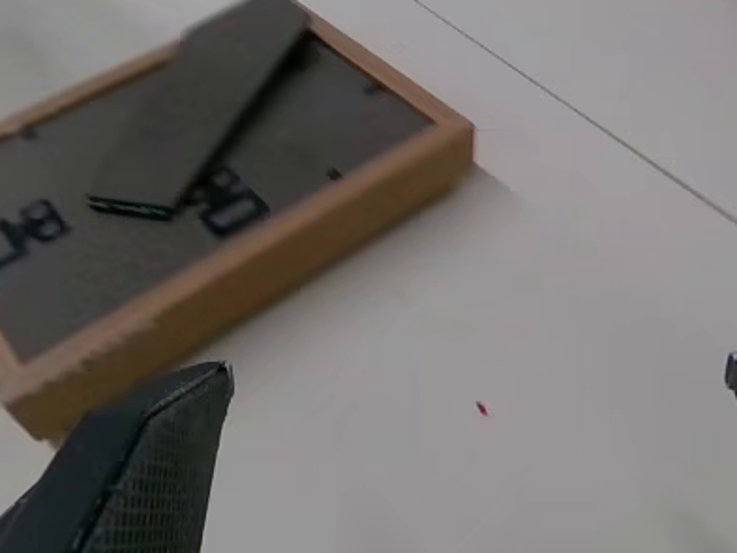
Say the depth of the point at [486, 74]. Use cm. Answer in a sentence.
From where the picture was taken, the point at [486, 74] is about 31 cm away.

How distant is the point at [574, 147] from the point at [527, 60]? Use cm. Answer in a sentence.
Going straight from the point at [527, 60] to the point at [574, 147] covers 6 cm.

Depth estimate for the point at [574, 147], please. Use cm. Answer in a sentence.
The camera depth at the point at [574, 147] is 28 cm.

What is the depth separation between the point at [180, 507] and the point at [205, 87], the farther of the two? Use cm. Answer in a sentence.
From the camera, the point at [205, 87] is more distant than the point at [180, 507] by 20 cm.

Work out how far the point at [527, 60] is from the camera's viewpoint. Use cm. Answer in a sentence.
The distance between the camera and the point at [527, 60] comes out to 31 cm.

